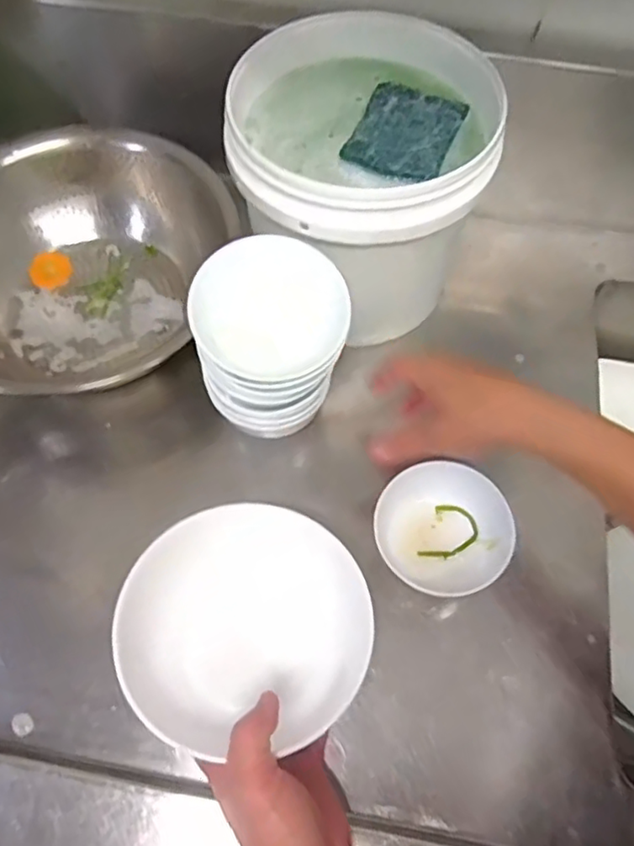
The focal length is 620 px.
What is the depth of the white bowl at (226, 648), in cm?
45.0
